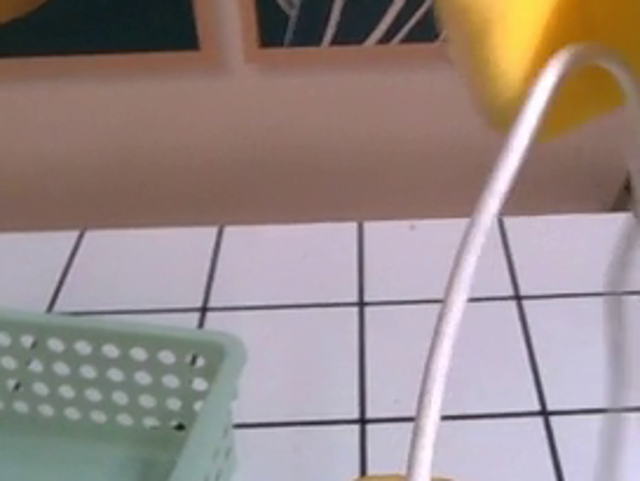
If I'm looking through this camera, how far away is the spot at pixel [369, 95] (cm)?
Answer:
68 cm
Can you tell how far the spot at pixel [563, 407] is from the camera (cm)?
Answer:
51 cm
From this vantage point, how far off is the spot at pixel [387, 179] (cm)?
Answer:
72 cm
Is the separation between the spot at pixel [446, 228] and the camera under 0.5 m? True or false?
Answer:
False
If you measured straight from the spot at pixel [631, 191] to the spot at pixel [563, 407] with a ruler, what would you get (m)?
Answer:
0.25 m
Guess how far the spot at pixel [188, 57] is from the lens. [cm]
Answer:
67 cm
